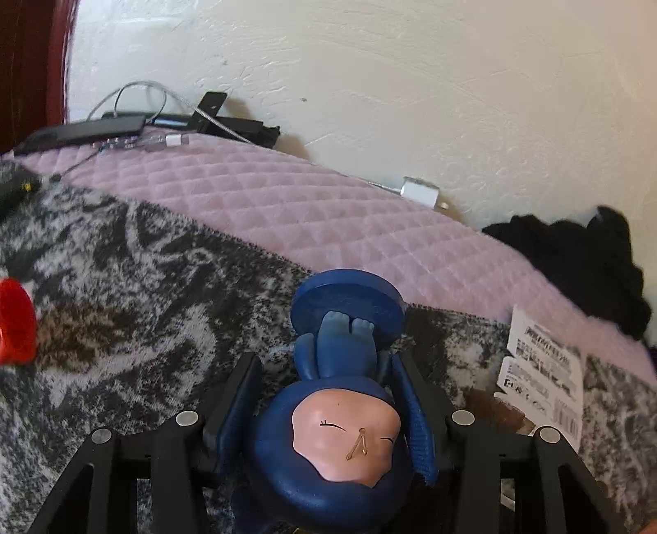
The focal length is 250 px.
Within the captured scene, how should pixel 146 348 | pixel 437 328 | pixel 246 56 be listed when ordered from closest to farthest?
pixel 146 348
pixel 437 328
pixel 246 56

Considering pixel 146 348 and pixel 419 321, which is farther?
pixel 419 321

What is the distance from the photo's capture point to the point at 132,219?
15.3 centimetres

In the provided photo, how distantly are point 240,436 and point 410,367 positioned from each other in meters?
0.068

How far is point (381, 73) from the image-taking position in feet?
0.888

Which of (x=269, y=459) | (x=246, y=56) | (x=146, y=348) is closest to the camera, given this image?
(x=269, y=459)

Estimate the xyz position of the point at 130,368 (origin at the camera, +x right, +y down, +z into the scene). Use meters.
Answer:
(-0.086, 0.042, 0.091)

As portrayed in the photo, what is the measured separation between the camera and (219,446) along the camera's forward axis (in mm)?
61

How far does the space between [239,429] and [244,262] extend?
0.105 meters

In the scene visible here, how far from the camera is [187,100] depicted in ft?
1.060

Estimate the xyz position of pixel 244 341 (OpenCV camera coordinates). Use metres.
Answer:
(-0.038, 0.033, 0.123)

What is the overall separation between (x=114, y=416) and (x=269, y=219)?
0.556 ft

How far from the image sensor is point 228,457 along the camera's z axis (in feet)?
0.208

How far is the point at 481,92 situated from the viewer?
25.1cm

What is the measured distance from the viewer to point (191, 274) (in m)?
0.140

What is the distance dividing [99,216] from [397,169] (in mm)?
358

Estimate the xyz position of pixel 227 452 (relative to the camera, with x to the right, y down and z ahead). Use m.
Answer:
(-0.029, 0.054, 0.064)

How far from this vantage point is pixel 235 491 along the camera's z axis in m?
0.071

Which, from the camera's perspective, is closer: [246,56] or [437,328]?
[437,328]

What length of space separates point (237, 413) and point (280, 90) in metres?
0.379

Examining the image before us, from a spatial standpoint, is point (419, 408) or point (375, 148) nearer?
point (419, 408)

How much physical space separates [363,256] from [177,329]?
143 mm

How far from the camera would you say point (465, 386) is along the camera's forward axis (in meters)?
0.132
